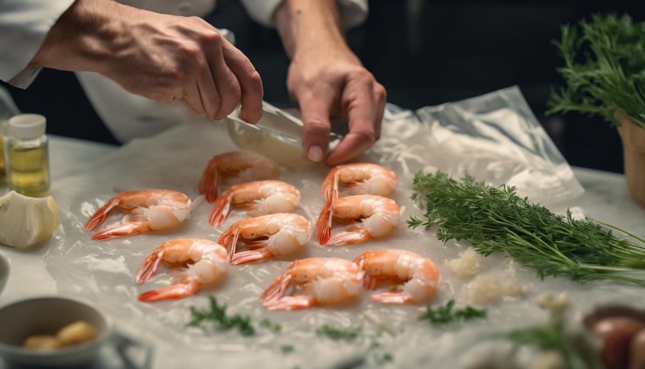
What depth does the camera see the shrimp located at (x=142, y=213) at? I'd say 94.9 cm.
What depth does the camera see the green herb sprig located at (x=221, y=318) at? I'd say 79.7 cm.
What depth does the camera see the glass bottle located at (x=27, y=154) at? I'd say 96.7 cm.
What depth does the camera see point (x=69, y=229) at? I'd say 92.9 cm.
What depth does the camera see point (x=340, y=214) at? I'd say 94.3 cm.
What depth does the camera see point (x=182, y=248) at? I'd say 86.4 cm.
